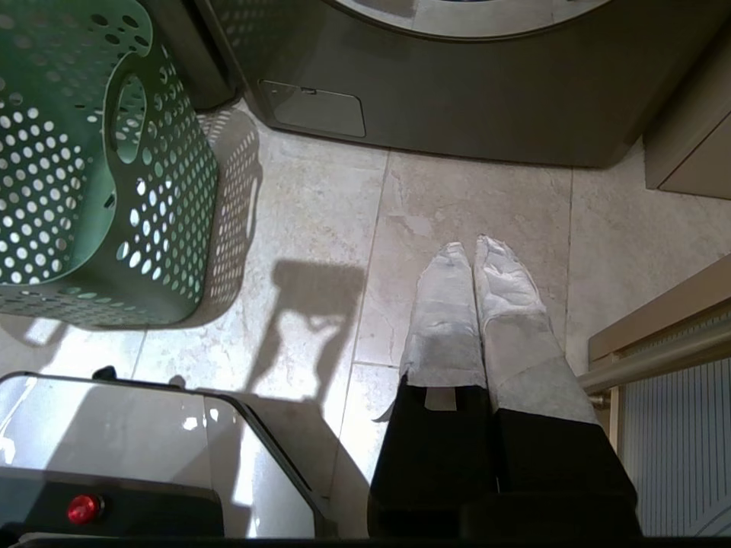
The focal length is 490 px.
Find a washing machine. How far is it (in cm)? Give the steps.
Pixel: (510, 81)
Edge pixels: (244, 83), (676, 83)
Apparent size = 676 - 244 = 432 px
Physical size ≈ 63.1 cm
Distance = focal length × physical size / apparent size = 490 × 63.1 / 432 = 71.6 cm
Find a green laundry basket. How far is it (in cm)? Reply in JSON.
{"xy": [81, 168], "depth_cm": 79.6}
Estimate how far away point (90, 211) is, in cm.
80.9
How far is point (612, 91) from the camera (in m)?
0.667
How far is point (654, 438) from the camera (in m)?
0.550
